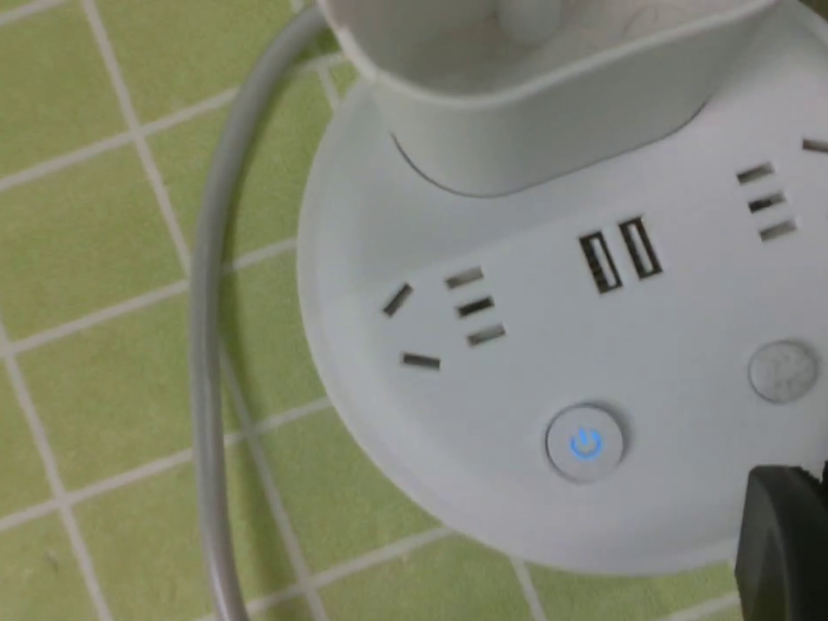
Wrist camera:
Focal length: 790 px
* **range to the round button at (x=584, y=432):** 15.4 cm
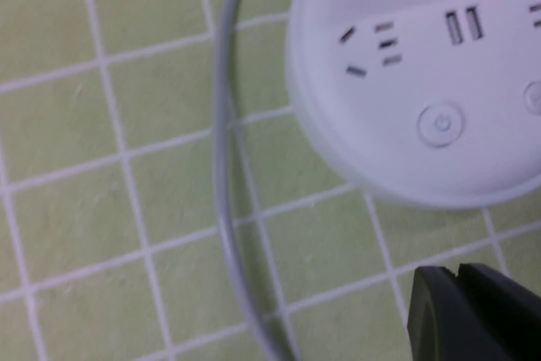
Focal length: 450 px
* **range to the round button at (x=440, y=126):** 17.0 cm
